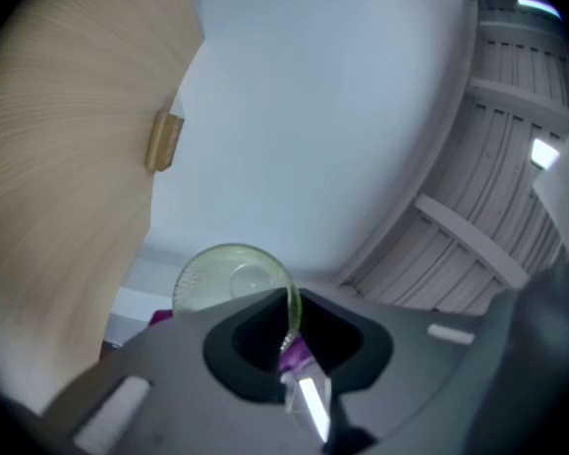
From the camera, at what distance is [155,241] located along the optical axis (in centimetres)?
74.1

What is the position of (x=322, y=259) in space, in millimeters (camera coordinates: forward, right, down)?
(1353, 357, 306)

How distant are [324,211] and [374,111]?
72.4cm

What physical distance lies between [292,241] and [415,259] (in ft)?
4.342

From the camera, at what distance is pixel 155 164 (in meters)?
0.434

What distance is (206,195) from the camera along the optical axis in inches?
27.29

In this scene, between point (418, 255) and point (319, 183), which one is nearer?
point (319, 183)

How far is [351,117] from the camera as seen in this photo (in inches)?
25.66

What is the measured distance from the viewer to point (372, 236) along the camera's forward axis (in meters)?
1.338

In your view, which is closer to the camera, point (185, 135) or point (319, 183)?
point (185, 135)

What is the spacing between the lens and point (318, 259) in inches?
52.48

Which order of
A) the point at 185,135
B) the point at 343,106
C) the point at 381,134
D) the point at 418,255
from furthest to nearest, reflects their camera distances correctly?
the point at 418,255
the point at 381,134
the point at 343,106
the point at 185,135

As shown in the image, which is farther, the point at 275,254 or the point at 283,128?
the point at 275,254

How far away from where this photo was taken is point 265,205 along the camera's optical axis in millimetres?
839

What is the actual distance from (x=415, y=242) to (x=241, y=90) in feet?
6.237

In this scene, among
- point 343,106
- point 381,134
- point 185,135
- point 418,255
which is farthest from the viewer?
point 418,255

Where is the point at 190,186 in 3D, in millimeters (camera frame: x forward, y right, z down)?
(639, -467, -199)

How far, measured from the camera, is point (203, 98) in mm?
435

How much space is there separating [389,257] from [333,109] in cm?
160.0

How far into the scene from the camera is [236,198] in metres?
0.756

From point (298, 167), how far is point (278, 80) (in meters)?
0.438

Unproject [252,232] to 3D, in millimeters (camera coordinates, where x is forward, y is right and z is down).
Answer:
(923, -205, 32)

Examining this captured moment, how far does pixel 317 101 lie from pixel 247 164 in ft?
1.544
